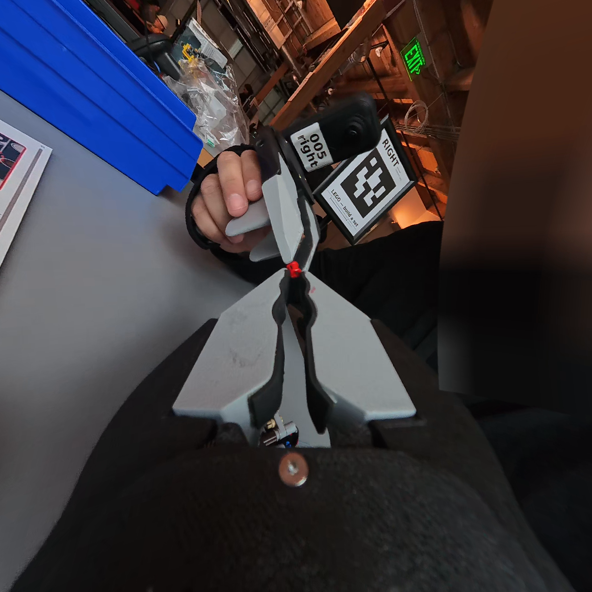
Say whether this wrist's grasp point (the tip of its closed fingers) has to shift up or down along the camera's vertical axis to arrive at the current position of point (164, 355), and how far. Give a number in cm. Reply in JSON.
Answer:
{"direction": "down", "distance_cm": 5.9}

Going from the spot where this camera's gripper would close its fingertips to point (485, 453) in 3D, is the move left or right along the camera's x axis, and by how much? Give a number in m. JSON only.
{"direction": "right", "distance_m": 0.043}

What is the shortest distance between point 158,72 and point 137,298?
0.75 metres

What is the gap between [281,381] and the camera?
7.9cm

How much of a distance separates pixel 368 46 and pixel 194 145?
4558 mm

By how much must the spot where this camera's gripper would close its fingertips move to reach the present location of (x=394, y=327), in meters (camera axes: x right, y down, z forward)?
(0.143, 0.061, 0.207)

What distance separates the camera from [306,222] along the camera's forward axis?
0.615ft

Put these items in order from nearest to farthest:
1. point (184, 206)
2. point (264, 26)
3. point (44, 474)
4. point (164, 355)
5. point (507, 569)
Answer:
point (507, 569)
point (44, 474)
point (164, 355)
point (184, 206)
point (264, 26)

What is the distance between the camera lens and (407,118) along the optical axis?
380.7 cm

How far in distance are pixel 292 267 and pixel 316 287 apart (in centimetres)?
3.2

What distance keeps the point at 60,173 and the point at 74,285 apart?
143 millimetres

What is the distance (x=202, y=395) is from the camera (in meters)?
0.07

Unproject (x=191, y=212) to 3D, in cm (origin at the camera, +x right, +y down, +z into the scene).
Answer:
(-9.8, -7.8, 23.2)

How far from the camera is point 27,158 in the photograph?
204mm

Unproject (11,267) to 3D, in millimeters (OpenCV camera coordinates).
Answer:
(-164, -16, 144)

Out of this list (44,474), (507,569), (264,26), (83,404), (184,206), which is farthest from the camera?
(264,26)

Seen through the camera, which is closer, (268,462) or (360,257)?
(268,462)

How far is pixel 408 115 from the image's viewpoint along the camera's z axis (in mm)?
3912

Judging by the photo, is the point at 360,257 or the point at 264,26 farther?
the point at 264,26

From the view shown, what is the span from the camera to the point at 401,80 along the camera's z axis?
393.8cm

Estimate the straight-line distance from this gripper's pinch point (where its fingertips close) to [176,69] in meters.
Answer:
0.77

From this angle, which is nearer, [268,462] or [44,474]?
[268,462]

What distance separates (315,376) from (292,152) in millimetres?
230

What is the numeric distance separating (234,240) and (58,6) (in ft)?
0.83

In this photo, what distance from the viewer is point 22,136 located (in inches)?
8.57

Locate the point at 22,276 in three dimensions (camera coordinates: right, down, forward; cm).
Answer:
(-16.0, -1.2, 14.5)

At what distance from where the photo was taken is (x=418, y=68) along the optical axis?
10.506 feet
